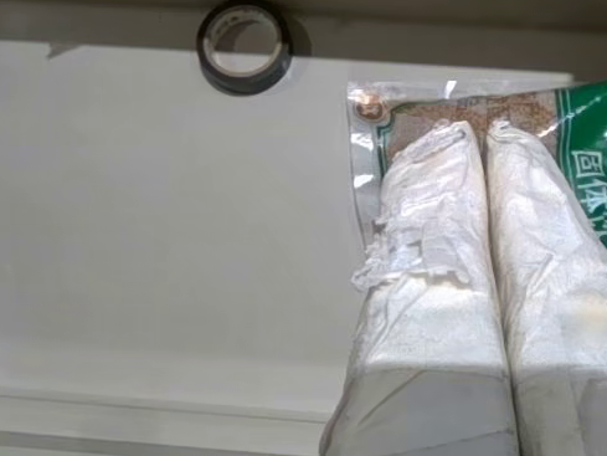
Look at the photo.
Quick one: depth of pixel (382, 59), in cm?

Roughly 53.7 centimeters.

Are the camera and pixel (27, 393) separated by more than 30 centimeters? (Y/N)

Y

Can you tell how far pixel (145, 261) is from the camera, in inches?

Around 21.0 inches.

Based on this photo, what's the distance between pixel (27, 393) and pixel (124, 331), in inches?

Approximately 2.7 inches.

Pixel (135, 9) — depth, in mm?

Its depth is about 571 millimeters.

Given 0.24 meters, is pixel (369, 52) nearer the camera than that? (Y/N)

N

